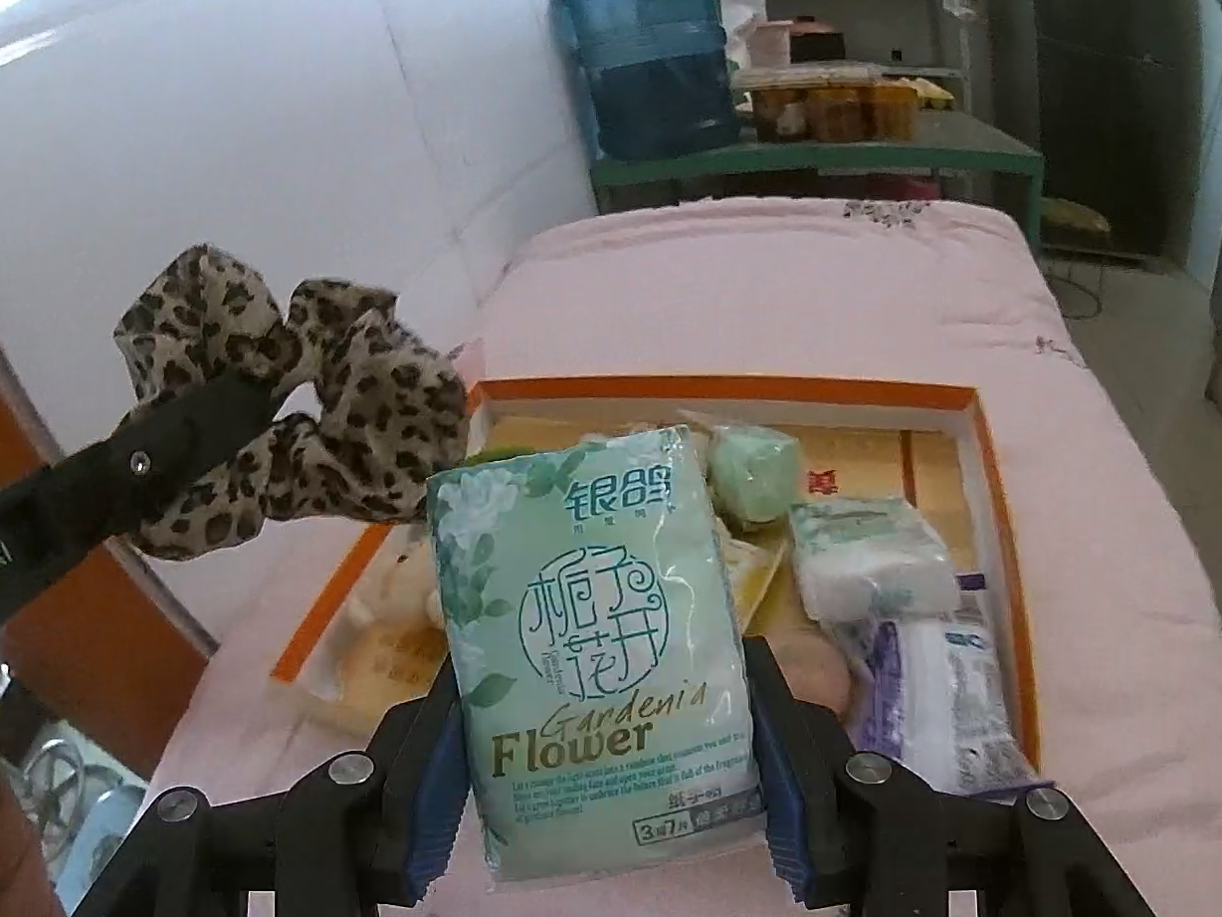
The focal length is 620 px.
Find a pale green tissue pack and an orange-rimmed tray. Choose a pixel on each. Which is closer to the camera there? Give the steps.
Pale green tissue pack: at (598, 646), depth ≈ 10.0 cm
Orange-rimmed tray: at (991, 467), depth ≈ 24.9 cm
Comparison: 10.0 < 24.9
Closer: pale green tissue pack
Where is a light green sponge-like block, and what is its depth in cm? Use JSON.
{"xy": [757, 462], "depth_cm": 25.4}
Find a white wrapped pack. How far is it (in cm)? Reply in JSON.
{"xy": [867, 557], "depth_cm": 19.9}
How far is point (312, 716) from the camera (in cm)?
24.9
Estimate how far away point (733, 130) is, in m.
0.95
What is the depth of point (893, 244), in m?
0.49
